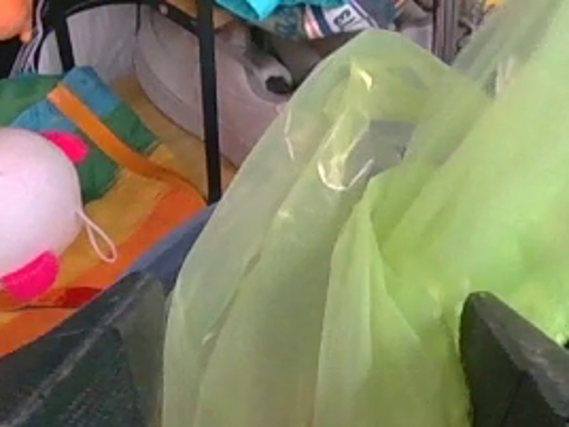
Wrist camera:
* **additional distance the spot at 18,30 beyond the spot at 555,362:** 54.6 cm
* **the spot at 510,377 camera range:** 11.7 cm
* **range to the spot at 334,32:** 60.1 cm
